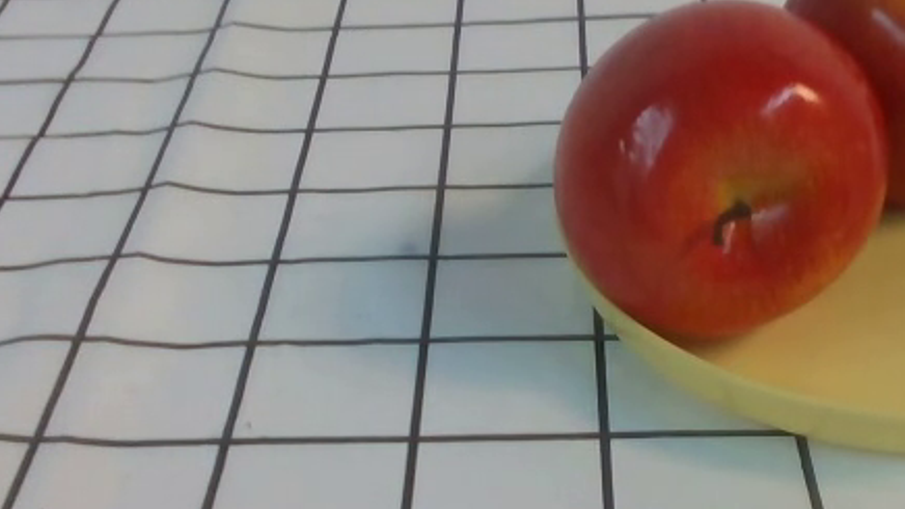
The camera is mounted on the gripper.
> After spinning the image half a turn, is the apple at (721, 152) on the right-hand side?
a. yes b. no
b
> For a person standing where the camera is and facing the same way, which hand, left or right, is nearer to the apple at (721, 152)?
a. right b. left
a
